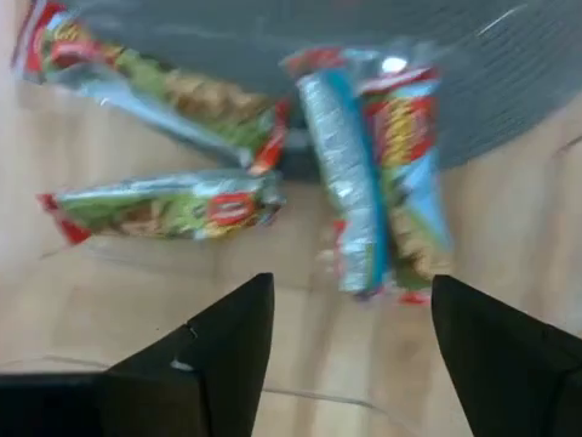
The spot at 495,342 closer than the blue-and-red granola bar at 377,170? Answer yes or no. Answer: yes
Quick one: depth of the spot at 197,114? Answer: 19.6 cm
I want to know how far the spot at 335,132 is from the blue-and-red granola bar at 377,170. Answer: 2.8 cm
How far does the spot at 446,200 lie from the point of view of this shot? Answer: 22.0 cm
